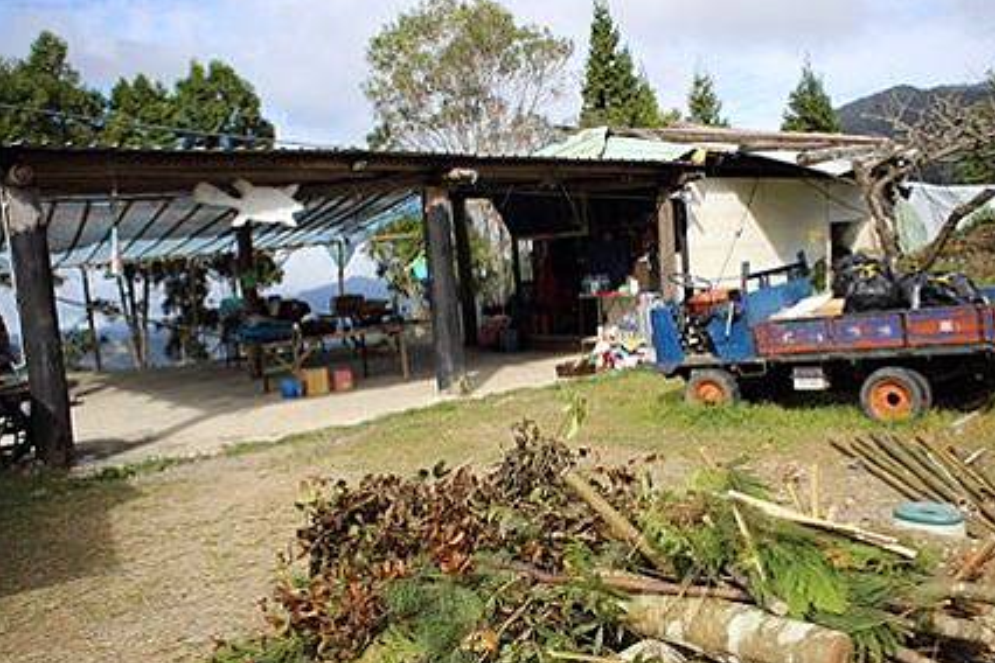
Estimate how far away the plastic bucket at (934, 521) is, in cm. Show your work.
Endpoints: (892, 511), (966, 522)
Actual size ≈ 37.8 cm
Size in pixels = √((966 - 892)² + (522 - 511)²) = 75 px
Focal length ≈ 850 px
Depth = focal length · actual size / size in pixels = 850 · 37.8 / 75 = 428.4 cm
